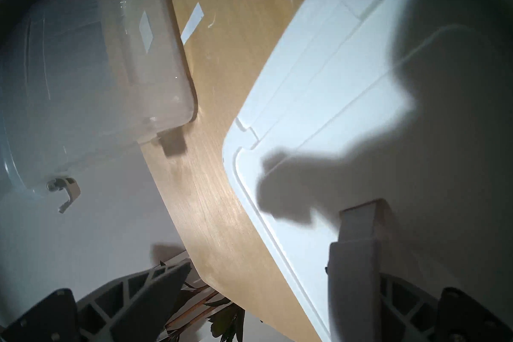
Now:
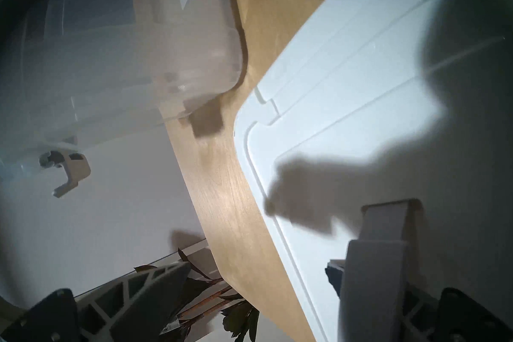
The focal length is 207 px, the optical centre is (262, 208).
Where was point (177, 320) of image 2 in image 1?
[165, 331]
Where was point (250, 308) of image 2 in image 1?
[236, 310]
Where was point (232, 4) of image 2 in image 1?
[183, 60]
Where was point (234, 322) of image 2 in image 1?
[222, 327]
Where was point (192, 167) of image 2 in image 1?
[166, 181]
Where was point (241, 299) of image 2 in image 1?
[227, 303]
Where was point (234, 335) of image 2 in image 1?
[222, 340]
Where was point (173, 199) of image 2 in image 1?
[152, 213]
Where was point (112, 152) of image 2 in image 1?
[89, 171]
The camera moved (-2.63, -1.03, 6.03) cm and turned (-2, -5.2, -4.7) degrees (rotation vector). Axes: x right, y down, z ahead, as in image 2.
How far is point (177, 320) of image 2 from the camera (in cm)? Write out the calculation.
Same point in image 1: (165, 331)
Lens distortion: too large to triangulate
Estimated depth ~ 89.0 cm
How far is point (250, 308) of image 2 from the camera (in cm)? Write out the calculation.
Same point in image 1: (236, 310)
Lens distortion: small
With the camera's turn undone = (236, 310) rotated by (2, 5.2, 4.7) degrees = (247, 299)
Parallax in y = 299 - 308 = -9 px, too small to triangulate
Estimated depth ~ 95.7 cm
